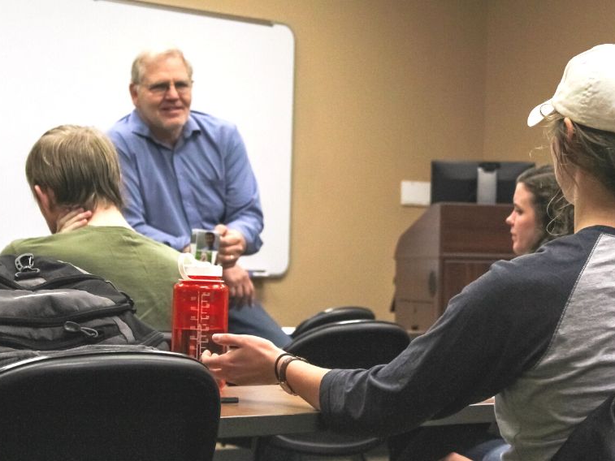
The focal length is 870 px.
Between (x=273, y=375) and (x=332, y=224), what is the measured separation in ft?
15.0

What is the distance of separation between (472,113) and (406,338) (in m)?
4.49

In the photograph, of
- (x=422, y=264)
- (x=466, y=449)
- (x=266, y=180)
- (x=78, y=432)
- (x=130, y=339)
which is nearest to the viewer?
(x=78, y=432)

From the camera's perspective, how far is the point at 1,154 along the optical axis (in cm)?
502

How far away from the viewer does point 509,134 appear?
632 centimetres

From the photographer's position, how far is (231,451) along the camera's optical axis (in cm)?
205

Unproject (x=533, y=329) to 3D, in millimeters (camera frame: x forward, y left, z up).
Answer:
(1143, -299, -131)

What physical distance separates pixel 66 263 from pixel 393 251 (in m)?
4.58

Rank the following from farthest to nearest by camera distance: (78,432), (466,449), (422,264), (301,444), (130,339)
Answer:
(422,264)
(301,444)
(466,449)
(130,339)
(78,432)

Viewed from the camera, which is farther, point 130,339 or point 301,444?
point 301,444

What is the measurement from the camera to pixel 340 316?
3183mm

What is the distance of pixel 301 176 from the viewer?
586 cm

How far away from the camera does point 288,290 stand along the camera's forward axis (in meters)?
5.82

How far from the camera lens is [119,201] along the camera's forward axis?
7.20 ft

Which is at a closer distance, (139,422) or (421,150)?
(139,422)

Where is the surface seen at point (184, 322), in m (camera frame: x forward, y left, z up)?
(1.53, 0.21, -0.16)

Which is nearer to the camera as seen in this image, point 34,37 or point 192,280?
point 192,280

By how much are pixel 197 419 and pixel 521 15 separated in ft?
18.4

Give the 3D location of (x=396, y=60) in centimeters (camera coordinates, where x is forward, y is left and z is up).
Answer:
(620, -63, 121)

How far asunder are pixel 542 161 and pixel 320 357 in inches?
157

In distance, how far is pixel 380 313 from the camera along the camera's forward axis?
6.15 meters

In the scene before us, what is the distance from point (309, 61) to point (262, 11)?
17.9 inches

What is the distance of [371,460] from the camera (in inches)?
188
